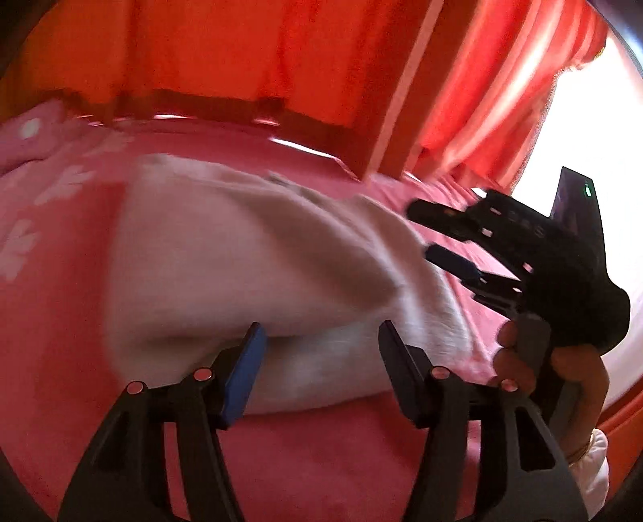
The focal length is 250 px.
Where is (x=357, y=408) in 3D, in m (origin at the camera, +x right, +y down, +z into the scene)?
(0.030, 0.120, 0.178)

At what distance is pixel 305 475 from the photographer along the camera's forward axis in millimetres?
128

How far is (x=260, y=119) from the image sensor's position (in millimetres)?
499

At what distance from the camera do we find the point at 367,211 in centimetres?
30.5

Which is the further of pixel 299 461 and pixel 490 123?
pixel 490 123

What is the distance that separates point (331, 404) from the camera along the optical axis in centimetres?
16.9

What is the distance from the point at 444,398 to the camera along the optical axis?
0.06 meters

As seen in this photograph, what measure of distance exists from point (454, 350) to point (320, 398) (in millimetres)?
152

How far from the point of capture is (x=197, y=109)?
1.339 ft

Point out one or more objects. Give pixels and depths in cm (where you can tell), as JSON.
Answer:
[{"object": "cream sweater", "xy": [240, 257]}, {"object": "pink blanket", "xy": [321, 453], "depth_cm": 14.3}, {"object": "orange-red curtain", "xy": [240, 52]}]

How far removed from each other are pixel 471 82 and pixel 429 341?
0.67 metres

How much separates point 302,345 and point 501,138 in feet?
3.31

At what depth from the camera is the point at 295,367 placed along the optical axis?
161 mm

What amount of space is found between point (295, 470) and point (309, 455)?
1.6 centimetres

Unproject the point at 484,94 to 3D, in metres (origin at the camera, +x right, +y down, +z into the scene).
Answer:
(0.453, -0.470, 0.454)

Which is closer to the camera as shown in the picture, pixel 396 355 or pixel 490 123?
pixel 396 355

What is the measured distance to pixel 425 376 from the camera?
0.08 meters

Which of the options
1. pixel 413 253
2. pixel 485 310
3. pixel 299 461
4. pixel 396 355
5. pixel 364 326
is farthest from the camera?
pixel 485 310
